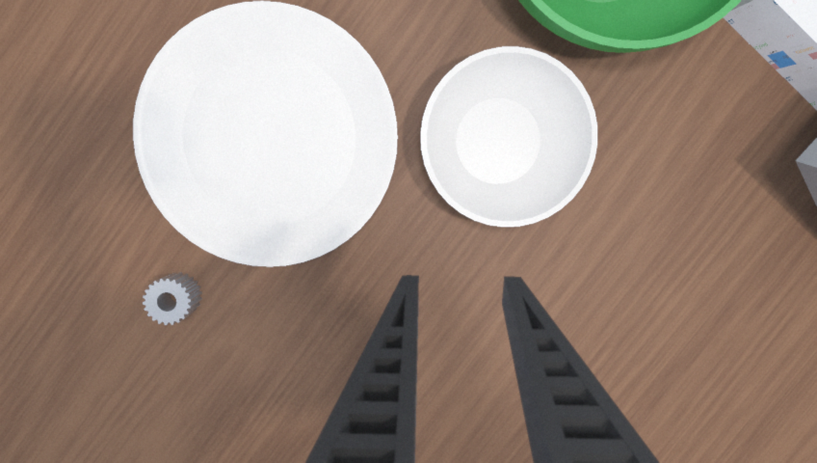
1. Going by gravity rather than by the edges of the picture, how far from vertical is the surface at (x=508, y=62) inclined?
Approximately 21°
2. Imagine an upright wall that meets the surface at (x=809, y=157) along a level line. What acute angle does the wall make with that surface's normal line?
Approximately 62°
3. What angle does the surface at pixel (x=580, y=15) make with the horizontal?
Approximately 35°
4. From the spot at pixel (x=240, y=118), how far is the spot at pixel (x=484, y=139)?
Approximately 14.7 centimeters
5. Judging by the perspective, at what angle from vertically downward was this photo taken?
Approximately 6°
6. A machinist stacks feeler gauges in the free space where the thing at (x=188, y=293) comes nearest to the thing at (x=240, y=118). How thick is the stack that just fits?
Approximately 2.2 centimeters
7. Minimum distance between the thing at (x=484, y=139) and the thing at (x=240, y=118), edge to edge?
Approximately 1.9 centimeters
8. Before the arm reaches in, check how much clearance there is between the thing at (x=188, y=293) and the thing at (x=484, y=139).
Approximately 15.6 centimeters
